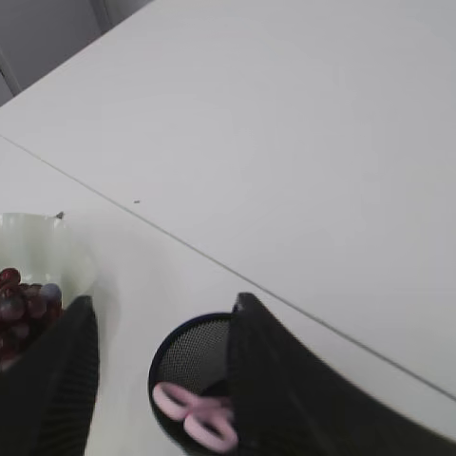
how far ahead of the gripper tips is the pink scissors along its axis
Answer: 7 cm.
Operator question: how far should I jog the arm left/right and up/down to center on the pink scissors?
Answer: Right: 3 cm, down: 12 cm.
